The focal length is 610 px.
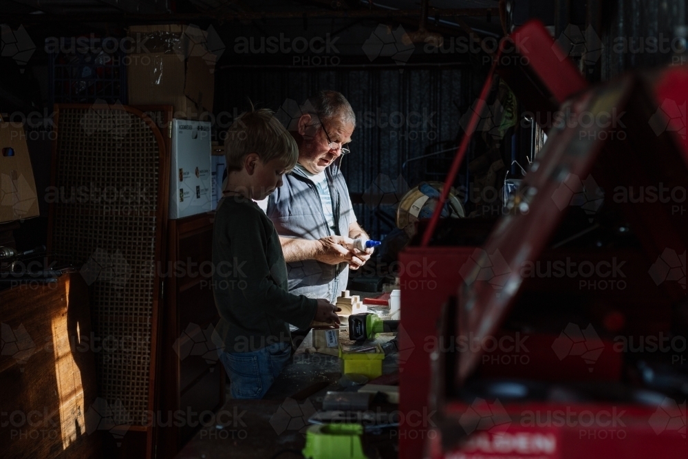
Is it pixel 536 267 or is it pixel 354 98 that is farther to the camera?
pixel 354 98

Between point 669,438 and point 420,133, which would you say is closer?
point 669,438

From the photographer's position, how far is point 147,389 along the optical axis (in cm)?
330

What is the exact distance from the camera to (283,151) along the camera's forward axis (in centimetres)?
233

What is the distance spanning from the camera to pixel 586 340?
3.16 feet

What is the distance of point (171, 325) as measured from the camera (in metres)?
3.42

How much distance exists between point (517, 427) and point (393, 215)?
706 centimetres

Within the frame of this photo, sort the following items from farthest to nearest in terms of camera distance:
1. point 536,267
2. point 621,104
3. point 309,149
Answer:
1. point 309,149
2. point 536,267
3. point 621,104

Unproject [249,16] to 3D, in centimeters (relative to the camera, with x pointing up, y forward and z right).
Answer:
(138, 398, -61)

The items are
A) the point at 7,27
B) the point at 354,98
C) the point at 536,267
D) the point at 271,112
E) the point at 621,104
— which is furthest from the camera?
the point at 354,98

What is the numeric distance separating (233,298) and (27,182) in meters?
1.63

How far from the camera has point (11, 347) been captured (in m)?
2.50

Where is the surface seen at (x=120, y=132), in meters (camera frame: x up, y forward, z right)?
(0.53, 3.34, -1.22)

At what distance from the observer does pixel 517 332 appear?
101 centimetres

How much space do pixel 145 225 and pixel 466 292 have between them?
2.70 metres

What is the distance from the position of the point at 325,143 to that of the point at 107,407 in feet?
5.96

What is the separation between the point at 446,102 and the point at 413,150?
2.42ft

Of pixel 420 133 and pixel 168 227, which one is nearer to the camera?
pixel 168 227

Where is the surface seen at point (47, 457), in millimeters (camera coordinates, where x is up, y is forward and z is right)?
(-1012, 2727, -1316)

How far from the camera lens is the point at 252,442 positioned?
150 cm

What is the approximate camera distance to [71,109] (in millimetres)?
3385

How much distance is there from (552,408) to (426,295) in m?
0.40

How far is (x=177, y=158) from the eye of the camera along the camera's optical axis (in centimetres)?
338
